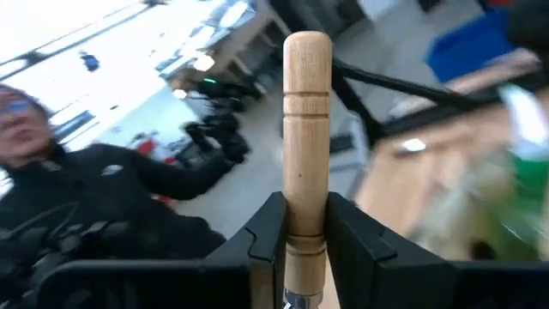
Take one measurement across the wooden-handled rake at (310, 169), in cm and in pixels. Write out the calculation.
Actual span ≈ 1.6 cm
Endpoints: (283, 169), (328, 170)
Apparent span = √((328 - 283)² + (170 - 169)²) = 45 px
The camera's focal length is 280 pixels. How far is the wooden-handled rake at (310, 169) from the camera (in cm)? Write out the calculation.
Distance from the camera = focal length · actual span / apparent span = 280 · 1.6 / 45 = 10.0 cm
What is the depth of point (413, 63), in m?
3.040
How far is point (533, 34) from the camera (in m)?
0.441
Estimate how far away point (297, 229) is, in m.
0.097
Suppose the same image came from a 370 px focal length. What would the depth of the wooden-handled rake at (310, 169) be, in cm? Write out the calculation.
Distance from the camera = focal length · actual span / apparent span = 370 · 1.6 / 45 = 13.2 cm
